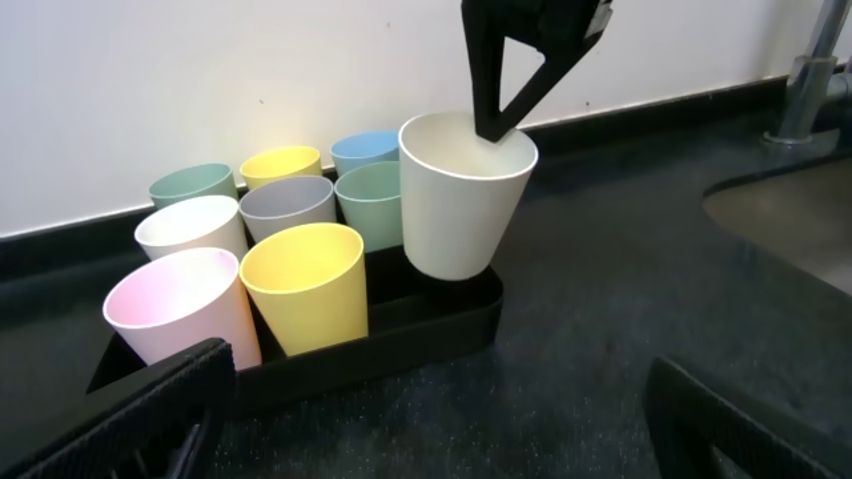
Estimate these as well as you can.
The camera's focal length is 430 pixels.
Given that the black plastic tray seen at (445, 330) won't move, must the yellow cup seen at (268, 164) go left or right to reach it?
Right.
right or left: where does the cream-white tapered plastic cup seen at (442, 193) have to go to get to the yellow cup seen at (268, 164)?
Left.
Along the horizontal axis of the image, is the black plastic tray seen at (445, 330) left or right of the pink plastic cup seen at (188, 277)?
Right.
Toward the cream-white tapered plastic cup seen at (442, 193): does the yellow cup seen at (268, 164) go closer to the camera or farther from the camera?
Closer.
